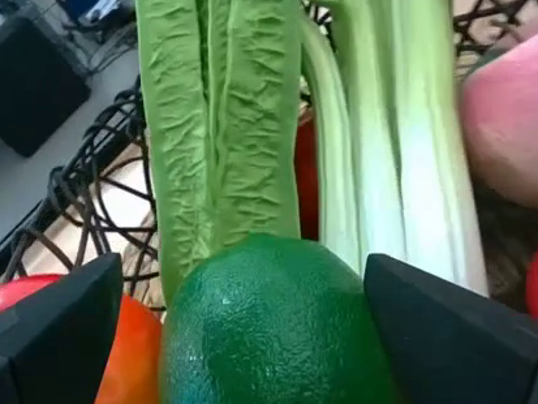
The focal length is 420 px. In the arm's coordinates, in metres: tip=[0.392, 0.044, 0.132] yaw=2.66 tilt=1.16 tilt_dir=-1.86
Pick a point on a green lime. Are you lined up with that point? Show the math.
Green lime: pixel (275, 339)
Going straight down, the gripper lands at: (249, 277)
Gap right in the picture ≈ 0.004 m
Gap up in the picture ≈ -0.017 m
Picture right, in the arm's axes = (cos(yaw), sin(yaw)) = (cos(2.66), sin(2.66)) = (-0.886, 0.463)
Picture up, in the arm's axes = (-sin(yaw), cos(yaw)) = (-0.463, -0.886)
Move = gap right × picture right + gap up × picture up = 0.004 × (-0.886, 0.463) + (-0.017) × (-0.463, -0.886) = (0.004, 0.017) m
Target = tip + move = (0.392, 0.044) + (0.004, 0.017) = (0.396, 0.061) m
Length of the move = √(0.004² + 0.017²) = 0.017 m
Lined up (within 0.02 m)? 0.017 < 0.02, so yes
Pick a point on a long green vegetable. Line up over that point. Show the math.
Long green vegetable: pixel (216, 104)
Going straight down, the gripper lands at: (249, 277)
Gap right in the picture ≈ -0.005 m
Gap up in the picture ≈ 0.080 m
Picture right, in the arm's axes = (cos(yaw), sin(yaw)) = (cos(2.66), sin(2.66)) = (-0.886, 0.463)
Picture up, in the arm's axes = (-sin(yaw), cos(yaw)) = (-0.463, -0.886)
Move = gap right × picture right + gap up × picture up = -0.005 × (-0.886, 0.463) + 0.080 × (-0.463, -0.886) = (-0.033, -0.073) m
Target = tip + move = (0.392, 0.044) + (-0.033, -0.073) = (0.359, -0.029) m
Length of the move = √((-0.033)² + (-0.073)²) = 0.080 m
Lined up before moving (within 0.02 m)? 0.080 ≥ 0.02, so no
